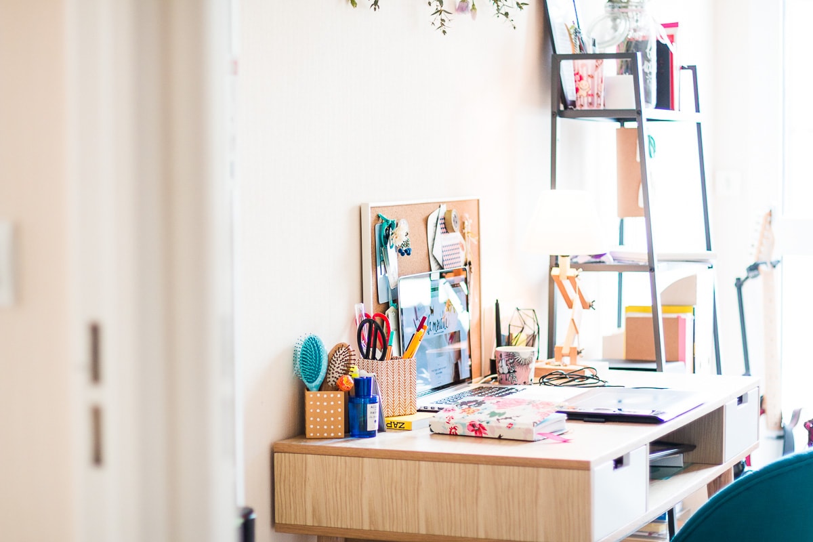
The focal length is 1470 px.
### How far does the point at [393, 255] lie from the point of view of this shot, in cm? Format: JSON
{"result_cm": 306}

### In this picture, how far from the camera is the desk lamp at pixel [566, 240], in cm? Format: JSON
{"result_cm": 342}

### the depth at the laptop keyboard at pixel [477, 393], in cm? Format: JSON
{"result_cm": 316}

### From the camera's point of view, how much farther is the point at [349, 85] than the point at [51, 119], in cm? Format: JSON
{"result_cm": 121}

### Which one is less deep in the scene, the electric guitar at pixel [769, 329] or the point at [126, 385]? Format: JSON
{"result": "point at [126, 385]"}

